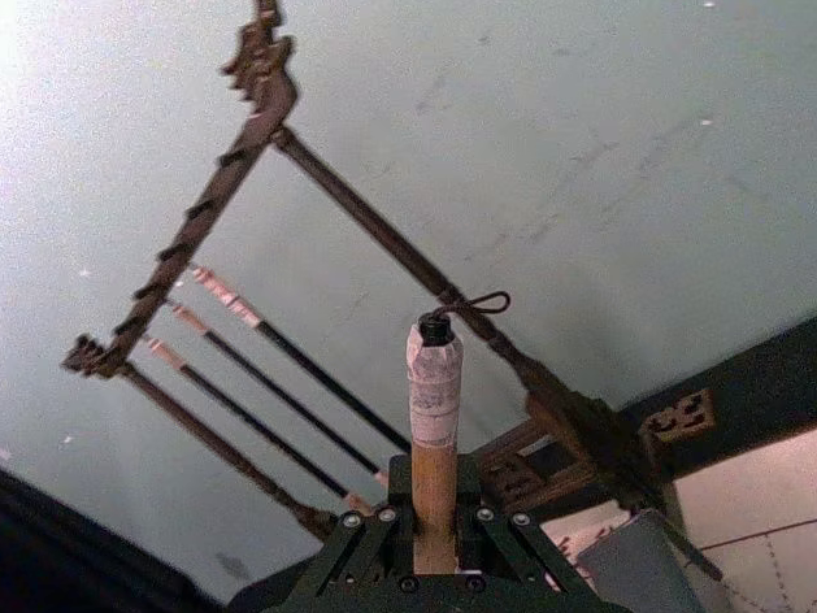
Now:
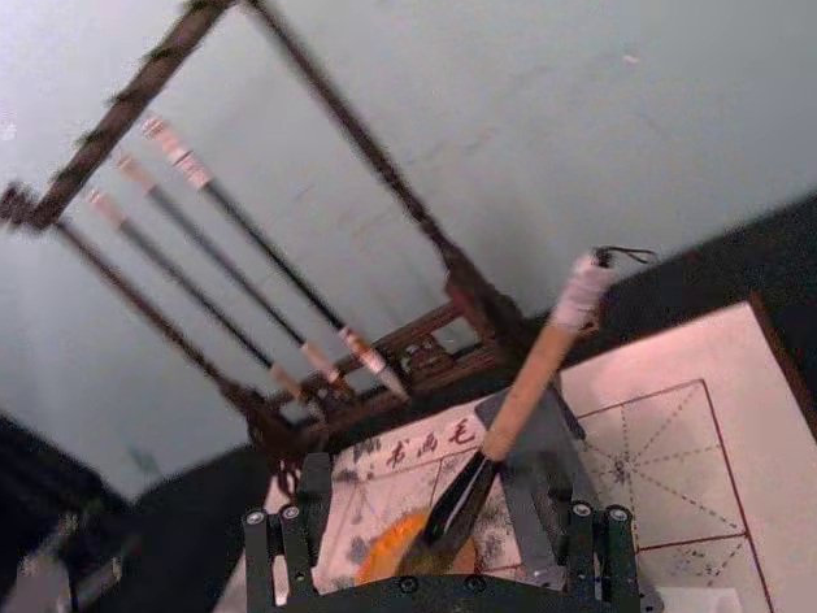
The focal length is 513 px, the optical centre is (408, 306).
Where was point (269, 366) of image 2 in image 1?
[343, 495]
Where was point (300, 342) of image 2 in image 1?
[373, 470]
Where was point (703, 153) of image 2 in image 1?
[812, 211]
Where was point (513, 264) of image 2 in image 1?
[597, 350]
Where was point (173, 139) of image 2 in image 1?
[221, 287]
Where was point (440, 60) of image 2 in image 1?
[488, 154]
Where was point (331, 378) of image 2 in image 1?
hidden
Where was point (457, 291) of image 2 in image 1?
[540, 409]
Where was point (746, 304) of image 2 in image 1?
out of view
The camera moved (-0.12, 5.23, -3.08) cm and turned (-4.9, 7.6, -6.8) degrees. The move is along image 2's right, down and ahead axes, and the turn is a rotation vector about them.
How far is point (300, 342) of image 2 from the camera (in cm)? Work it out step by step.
In image 1: (373, 470)
Lens distortion: small
With the camera's turn undone = (373, 470) rotated by (4.9, -7.6, 6.8) degrees = (289, 416)
Disparity in y = 416 - 342 = 74 px
Pixels from centre = 416 - 306 = 110 px
Depth = (focal length * move down - pixels from centre * move ahead) / disparity = (513 * 5.23 - 110 * (-3.08)) / 74 = (2682.99 - (-338.8)) / 74 = 3021.79 / 74 = 40.8 cm
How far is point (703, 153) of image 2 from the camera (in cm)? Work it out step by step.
In image 1: (812, 211)
Lens distortion: small
With the camera's turn undone = (812, 211) rotated by (4.9, -7.6, 6.8) degrees = (727, 217)
Disparity in y = 217 - 153 = 64 px
Pixels from centre = 217 - 306 = -89 px
Depth = (focal length * move down - pixels from centre * move ahead) / disparity = (513 * 5.23 - (-89) * (-3.08)) / 64 = (2682.99 - 274.12) / 64 = 2408.87 / 64 = 37.6 cm
